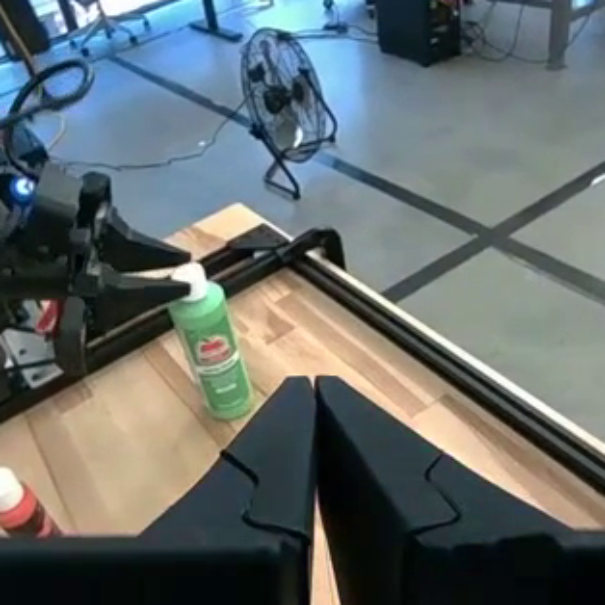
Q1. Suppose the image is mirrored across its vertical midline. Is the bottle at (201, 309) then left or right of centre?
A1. Right

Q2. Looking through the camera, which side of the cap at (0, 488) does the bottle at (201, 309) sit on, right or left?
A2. Right

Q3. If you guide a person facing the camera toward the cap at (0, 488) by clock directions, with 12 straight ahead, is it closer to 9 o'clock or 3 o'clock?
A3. 3 o'clock

